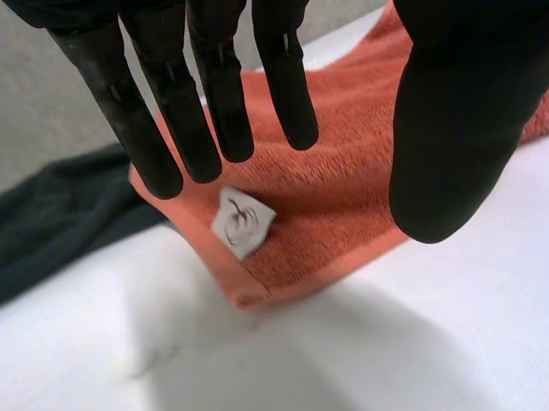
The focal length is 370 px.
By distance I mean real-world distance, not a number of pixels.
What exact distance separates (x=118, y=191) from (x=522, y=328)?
27.5 cm

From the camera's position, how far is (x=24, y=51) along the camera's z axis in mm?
567

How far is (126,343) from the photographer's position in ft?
0.613

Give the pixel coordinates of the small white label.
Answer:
(243,223)

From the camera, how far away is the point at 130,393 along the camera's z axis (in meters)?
0.159

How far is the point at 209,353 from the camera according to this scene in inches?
6.38

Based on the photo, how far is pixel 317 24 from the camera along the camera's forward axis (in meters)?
0.799

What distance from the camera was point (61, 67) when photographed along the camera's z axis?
1.951 feet

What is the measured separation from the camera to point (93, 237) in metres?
0.281

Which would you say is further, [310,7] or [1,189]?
[310,7]

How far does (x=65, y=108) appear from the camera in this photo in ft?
2.013

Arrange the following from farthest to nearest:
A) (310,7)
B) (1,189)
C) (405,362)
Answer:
(310,7), (1,189), (405,362)

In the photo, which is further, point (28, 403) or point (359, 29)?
point (359, 29)

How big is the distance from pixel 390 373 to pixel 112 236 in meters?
0.230

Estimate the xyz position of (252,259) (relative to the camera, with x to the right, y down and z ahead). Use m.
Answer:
(-0.012, 0.030, 0.202)

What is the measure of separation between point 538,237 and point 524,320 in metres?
0.048

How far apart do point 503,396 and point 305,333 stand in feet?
0.235

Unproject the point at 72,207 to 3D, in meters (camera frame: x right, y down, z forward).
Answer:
(-0.177, 0.002, 0.320)
